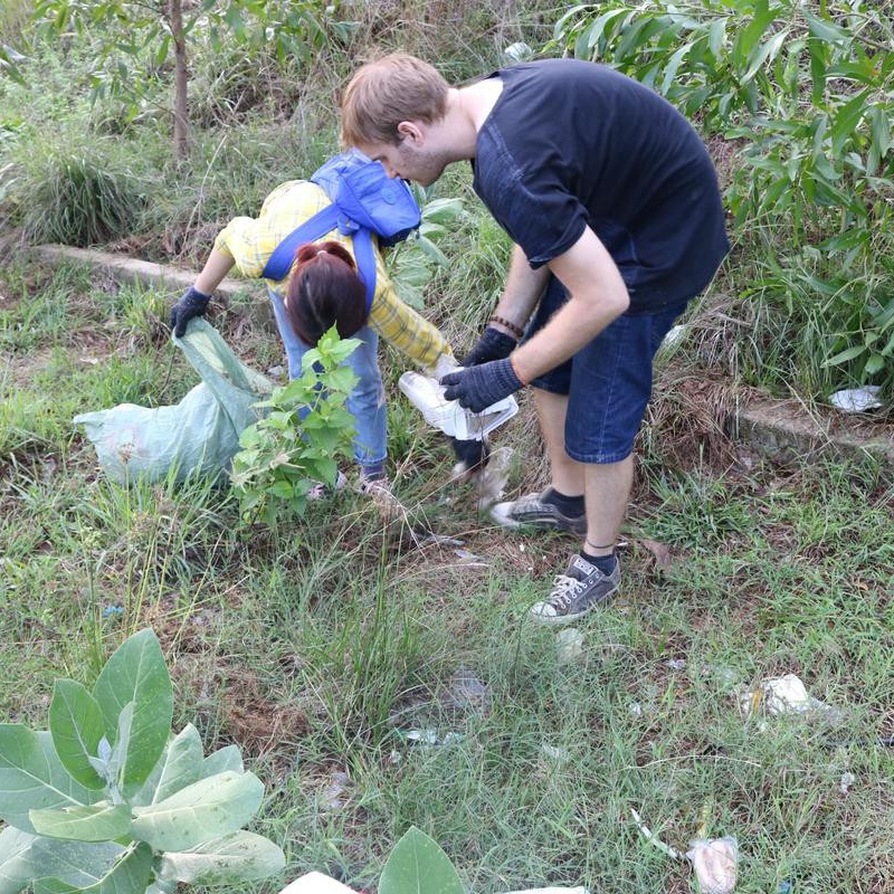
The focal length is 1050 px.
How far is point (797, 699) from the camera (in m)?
2.74
